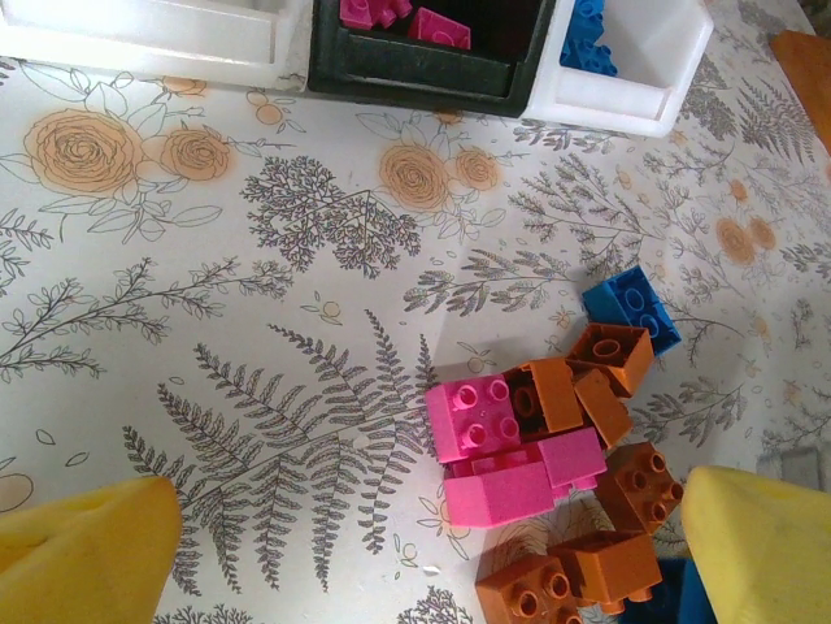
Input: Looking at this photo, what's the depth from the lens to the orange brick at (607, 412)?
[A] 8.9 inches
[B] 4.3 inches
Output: [A]
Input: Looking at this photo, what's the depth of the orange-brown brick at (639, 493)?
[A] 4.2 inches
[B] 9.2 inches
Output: [B]
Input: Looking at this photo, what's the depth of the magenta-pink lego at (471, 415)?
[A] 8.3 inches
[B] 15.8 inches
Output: [A]
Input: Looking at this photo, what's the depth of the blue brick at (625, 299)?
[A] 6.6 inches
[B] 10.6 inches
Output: [B]
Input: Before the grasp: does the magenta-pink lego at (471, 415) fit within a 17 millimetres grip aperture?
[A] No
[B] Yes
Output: [A]
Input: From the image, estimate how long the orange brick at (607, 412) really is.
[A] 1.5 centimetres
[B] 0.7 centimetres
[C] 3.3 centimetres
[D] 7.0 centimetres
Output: [C]
